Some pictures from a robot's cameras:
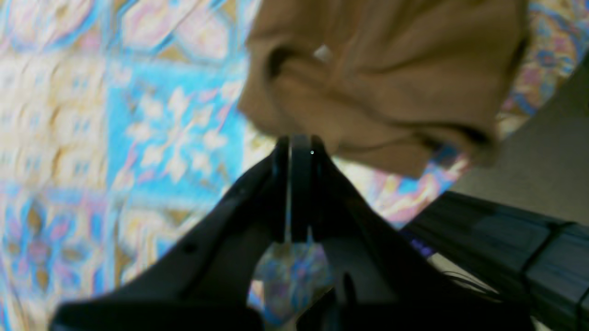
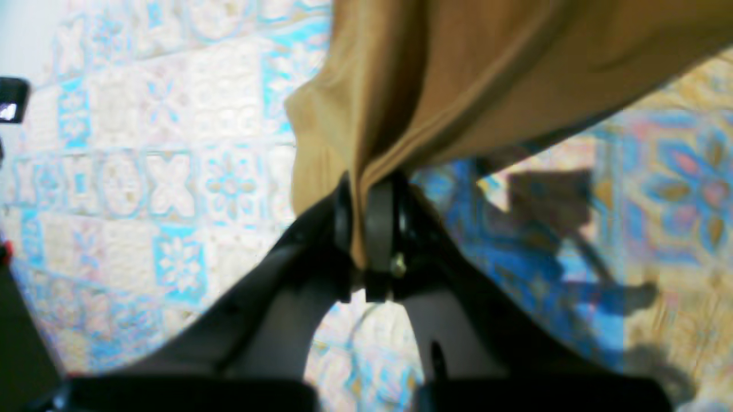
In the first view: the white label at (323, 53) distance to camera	17.4 cm
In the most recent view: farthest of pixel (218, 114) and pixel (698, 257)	pixel (218, 114)
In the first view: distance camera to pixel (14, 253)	16.6 cm
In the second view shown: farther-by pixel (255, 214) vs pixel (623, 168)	12.1 cm
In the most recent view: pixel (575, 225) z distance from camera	19.2 cm
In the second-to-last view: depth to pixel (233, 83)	17.2 cm
